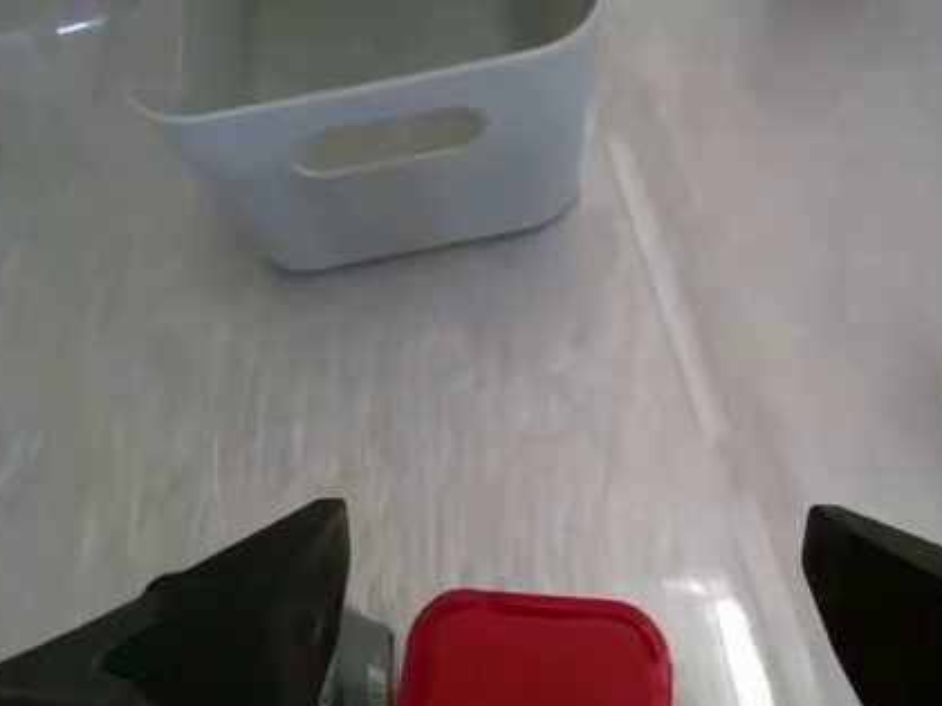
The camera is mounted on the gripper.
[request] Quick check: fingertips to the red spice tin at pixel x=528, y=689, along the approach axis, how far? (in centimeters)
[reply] In the pointing direction, the distance still to close between the jaws and the red spice tin at pixel x=528, y=689 is 0.7 cm.
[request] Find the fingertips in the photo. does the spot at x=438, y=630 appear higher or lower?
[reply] In the photo, the spot at x=438, y=630 appears lower than the fingertips.
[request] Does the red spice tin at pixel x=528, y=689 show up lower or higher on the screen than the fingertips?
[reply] The red spice tin at pixel x=528, y=689 is lower in the image.
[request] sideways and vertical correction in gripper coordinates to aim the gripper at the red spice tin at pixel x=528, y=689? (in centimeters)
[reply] Aligning the claw with the red spice tin at pixel x=528, y=689 in gripper coordinates takes 0.8 cm left and 3.6 cm down.
